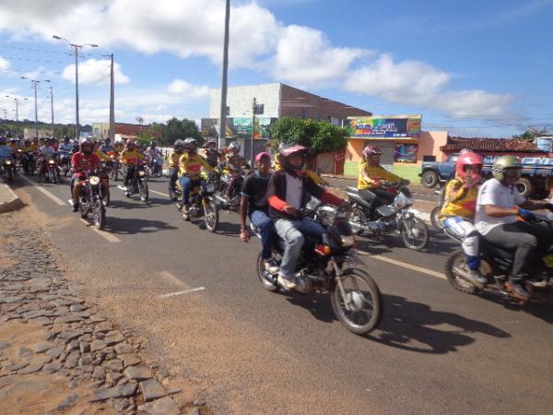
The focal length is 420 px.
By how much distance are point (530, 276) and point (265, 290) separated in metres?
2.92

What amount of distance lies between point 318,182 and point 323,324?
4.64 metres

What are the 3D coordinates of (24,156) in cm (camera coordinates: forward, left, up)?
(2072, 1232, 250)

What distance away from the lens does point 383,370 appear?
339 cm

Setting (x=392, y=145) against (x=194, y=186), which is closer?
(x=194, y=186)

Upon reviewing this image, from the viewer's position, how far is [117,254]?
6812 millimetres

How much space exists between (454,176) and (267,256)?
3.22 meters

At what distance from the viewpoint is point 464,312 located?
465 cm

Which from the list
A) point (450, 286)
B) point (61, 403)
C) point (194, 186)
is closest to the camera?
point (61, 403)

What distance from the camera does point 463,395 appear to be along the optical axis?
307cm

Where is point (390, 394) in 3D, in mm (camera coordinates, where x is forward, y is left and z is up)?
(3059, -821, -1346)

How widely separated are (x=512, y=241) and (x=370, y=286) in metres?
1.75

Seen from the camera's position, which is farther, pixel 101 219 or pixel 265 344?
pixel 101 219

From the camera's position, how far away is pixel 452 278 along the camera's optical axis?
5387mm

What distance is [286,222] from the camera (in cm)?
464

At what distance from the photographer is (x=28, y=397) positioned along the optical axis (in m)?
2.90

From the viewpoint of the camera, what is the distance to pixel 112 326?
4.12 m

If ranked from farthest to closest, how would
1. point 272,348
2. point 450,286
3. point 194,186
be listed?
point 194,186
point 450,286
point 272,348

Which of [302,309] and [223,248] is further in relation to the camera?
[223,248]

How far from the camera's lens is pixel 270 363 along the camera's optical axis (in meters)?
3.47

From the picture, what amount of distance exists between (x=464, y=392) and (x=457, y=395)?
7cm

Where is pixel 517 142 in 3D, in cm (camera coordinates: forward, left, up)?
(3133, -1781, 480)

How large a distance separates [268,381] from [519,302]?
3340mm
